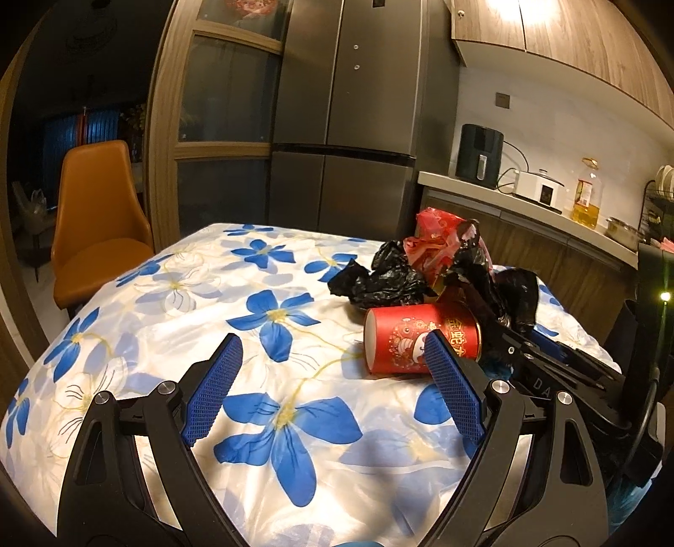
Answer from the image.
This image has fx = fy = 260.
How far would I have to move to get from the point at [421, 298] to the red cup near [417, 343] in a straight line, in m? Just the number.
0.10

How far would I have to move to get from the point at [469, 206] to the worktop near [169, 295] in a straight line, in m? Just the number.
0.94

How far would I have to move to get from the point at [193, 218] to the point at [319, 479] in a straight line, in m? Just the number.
1.17

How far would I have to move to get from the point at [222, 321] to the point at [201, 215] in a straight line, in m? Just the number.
1.02

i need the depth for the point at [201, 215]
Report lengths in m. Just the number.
1.06

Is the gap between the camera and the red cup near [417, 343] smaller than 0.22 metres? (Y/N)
Y.

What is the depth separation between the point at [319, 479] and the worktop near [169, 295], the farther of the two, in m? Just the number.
0.13

